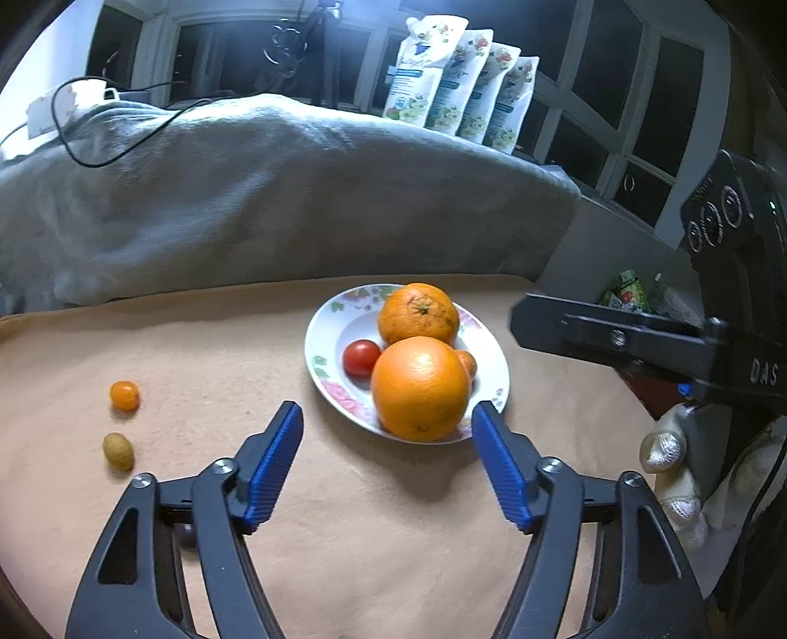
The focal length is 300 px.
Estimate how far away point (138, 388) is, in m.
0.184
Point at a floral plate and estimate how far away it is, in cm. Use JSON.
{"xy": [345, 318], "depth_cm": 27.8}
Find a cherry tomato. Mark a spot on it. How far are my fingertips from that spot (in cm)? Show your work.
Where the fingertips would meet: pixel (387, 404), depth ≈ 13.1 cm
Cherry tomato: pixel (359, 358), depth ≈ 24.0 cm
Forward = object depth - fingertip depth = 24.0 - 13.1 = 10.9 cm
Right of the fingertips ≈ -2.3 cm
Down from the fingertips ≈ -0.9 cm
Straight-line distance = √(forward² + right² + down²) = √(10.9² + (-2.3)² + (-0.9)²) = 11.2 cm
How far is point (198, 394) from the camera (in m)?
0.201
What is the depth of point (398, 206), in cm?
29.4
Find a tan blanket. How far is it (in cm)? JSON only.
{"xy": [383, 537], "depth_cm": 15.8}
